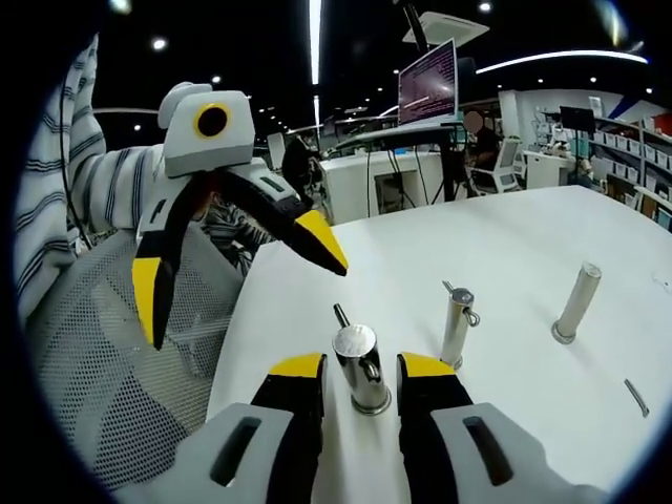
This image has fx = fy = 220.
Depth estimate for the shiny metal pin at 357,352, please.
(A) 172 mm
(B) 84 mm
=> (B)
In the actual world, the shiny metal pin at 357,352 is how far from pixel 289,334?
(A) 58 mm
(B) 26 mm
(C) 275 mm
(D) 126 mm
=> (D)
How far back from the lens is pixel 235,335?
(A) 196 mm
(B) 398 mm
=> (A)
Please verify whether the lens is less than 90 mm from pixel 193,321.
(A) Yes
(B) No
=> (B)
Ranking pixel 246,401 and pixel 205,330 by distance from the camera, which comes out farther?
(A) pixel 246,401
(B) pixel 205,330
=> (B)
What is the depth value of pixel 371,245?
(A) 486 mm
(B) 326 mm
(C) 218 mm
=> (B)
Of pixel 369,413 and pixel 289,334, which one is farther from the camera?
(A) pixel 369,413
(B) pixel 289,334
=> (B)
Checking: how far is pixel 369,413 from pixel 246,401?
(A) 91 mm
(B) 44 mm
=> (A)
